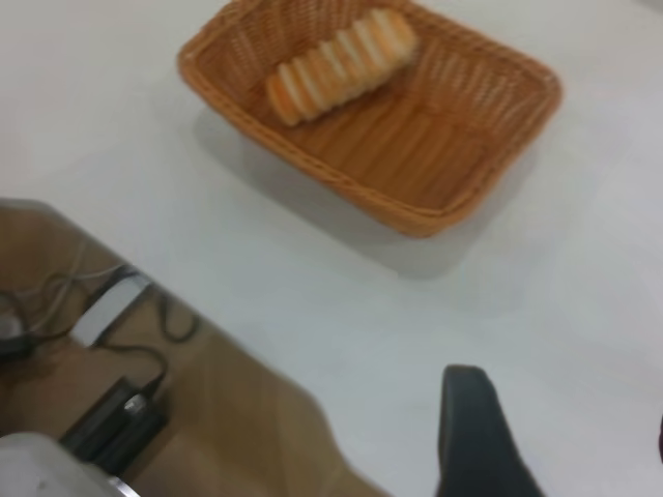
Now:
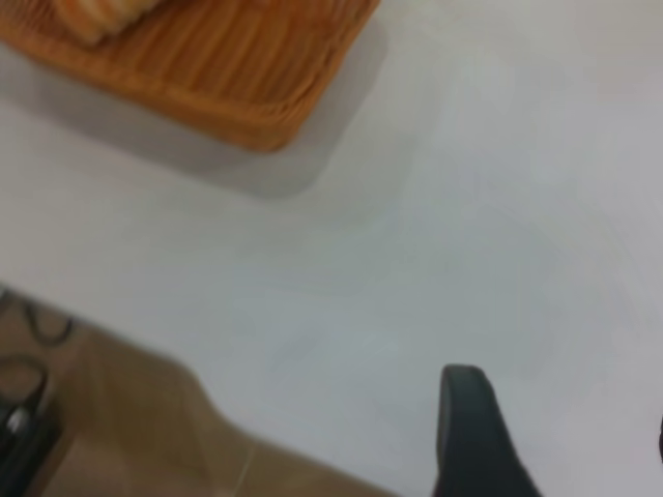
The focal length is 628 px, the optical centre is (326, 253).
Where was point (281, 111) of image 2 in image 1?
[440, 216]
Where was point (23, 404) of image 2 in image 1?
[141, 391]
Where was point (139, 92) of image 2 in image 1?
[328, 181]
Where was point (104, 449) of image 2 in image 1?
[200, 448]
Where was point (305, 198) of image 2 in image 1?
[441, 283]
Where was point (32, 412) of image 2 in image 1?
[148, 400]
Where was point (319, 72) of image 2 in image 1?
[477, 189]
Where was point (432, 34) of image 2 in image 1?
[580, 156]
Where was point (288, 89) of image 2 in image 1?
[443, 186]
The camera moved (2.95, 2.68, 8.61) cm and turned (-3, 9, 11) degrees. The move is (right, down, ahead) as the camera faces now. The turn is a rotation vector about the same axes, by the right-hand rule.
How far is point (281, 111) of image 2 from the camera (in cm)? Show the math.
Match in image 1: (440, 216)
Lens distortion: small
Without the rotation = (440, 216) rotated by (3, -9, -11) degrees = (329, 172)
Disparity in y = 172 - 111 = 61 px
Pixels from centre = 172 - 253 = -81 px
Depth = (focal length * move down - pixels from centre * move ahead) / disparity = (628 * 2.68 - (-81) * 8.61) / 61 = (1683.04 - (-697.41)) / 61 = 2380.45 / 61 = 39.0 cm
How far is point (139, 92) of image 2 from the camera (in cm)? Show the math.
Match in image 1: (328, 181)
Lens distortion: small
Without the rotation = (328, 181) rotated by (3, -9, -11) degrees = (211, 157)
Disparity in x = 211 - 139 = 72 px
Pixels from centre = 211 - 326 = -115 px
Depth = (focal length * move right - pixels from centre * move ahead) / disparity = (628 * 2.95 - (-115) * 8.61) / 72 = (1852.6 - (-990.15)) / 72 = 2842.75 / 72 = 39.5 cm
